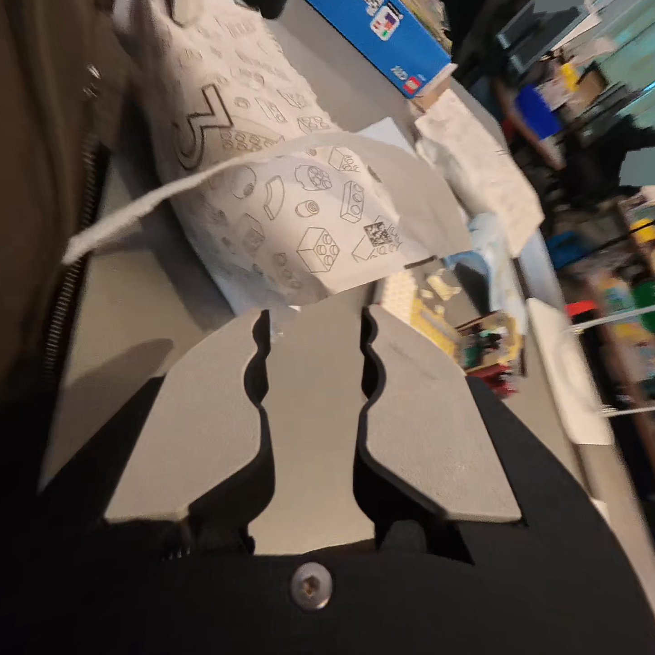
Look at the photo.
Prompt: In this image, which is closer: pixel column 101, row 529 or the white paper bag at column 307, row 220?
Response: Pixel column 101, row 529

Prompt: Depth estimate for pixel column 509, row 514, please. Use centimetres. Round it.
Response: 6 centimetres

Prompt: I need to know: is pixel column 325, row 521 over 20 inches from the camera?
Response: No

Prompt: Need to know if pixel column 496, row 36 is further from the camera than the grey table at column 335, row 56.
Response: Yes

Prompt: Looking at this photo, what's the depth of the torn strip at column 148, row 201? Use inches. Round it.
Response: 7 inches

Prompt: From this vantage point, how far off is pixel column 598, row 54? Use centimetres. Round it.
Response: 477 centimetres

